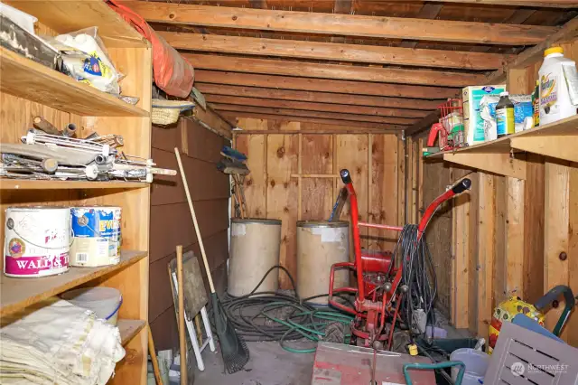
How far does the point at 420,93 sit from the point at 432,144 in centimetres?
41

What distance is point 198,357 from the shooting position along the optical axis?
7.86 feet

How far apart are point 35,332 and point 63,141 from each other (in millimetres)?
585

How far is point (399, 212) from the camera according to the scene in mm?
4133

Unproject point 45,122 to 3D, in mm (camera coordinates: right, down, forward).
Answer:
(-838, -241, 1182)

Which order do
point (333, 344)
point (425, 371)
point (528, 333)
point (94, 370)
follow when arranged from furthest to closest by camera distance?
point (333, 344)
point (425, 371)
point (528, 333)
point (94, 370)

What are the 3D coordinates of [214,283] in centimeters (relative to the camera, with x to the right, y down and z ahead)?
(-76, 92, 348)

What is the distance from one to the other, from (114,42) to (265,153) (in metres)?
2.77

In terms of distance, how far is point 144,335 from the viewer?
155 cm

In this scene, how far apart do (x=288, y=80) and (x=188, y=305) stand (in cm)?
186

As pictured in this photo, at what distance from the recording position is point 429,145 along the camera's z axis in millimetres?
2670

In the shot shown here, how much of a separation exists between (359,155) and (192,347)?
2772mm

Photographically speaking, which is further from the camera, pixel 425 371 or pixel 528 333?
pixel 425 371

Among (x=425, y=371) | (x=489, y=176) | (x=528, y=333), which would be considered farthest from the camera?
(x=489, y=176)

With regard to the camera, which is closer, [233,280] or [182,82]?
[182,82]

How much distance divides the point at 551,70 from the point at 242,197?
3.31 metres

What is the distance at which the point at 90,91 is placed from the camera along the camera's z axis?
3.77 feet

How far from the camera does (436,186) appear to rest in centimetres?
324

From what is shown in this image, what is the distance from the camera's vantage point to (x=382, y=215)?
4168 mm

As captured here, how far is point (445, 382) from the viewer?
2043mm

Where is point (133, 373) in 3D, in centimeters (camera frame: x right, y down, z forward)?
(-69, 81, 153)

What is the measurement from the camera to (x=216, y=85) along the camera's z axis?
9.75ft

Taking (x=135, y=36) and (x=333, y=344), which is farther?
(x=333, y=344)
